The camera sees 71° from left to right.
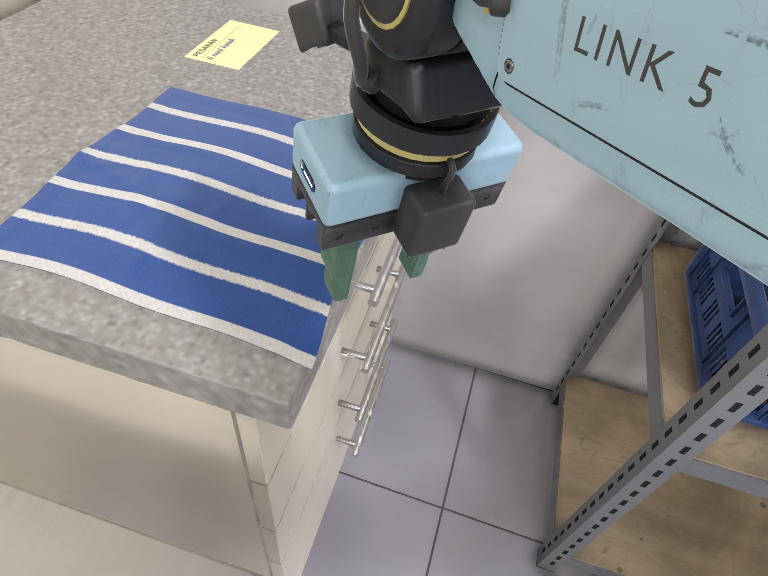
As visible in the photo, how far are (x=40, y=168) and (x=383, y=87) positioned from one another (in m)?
0.447

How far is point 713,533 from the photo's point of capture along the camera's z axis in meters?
1.124

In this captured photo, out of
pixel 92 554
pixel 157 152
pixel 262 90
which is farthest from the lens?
pixel 262 90

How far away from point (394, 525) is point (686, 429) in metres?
0.698

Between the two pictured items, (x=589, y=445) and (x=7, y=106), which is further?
(x=589, y=445)

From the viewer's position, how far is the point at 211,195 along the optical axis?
1.693ft

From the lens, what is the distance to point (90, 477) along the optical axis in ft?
2.207

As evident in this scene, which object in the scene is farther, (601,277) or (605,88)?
(601,277)

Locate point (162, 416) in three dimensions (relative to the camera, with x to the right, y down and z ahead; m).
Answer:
(-0.190, 0.110, 0.460)

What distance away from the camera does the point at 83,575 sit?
0.358 metres

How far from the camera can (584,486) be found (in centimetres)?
116.5

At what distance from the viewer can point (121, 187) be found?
51.1 cm

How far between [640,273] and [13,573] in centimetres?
107.2

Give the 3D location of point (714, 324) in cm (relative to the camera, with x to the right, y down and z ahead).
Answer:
(49.2, 5.4, 79.9)

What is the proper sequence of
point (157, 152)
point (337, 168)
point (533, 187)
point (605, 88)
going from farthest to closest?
point (533, 187)
point (157, 152)
point (337, 168)
point (605, 88)

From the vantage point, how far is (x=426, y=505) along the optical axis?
1.205 metres

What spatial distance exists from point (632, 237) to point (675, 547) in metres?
0.642

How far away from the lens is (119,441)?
1.773 feet

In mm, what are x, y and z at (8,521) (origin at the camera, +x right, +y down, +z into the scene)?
(-263, 163, 375)

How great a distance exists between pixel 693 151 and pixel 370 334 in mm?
858

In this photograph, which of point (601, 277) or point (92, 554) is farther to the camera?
point (601, 277)

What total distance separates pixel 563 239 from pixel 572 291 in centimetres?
14.8

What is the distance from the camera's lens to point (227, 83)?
0.657 metres
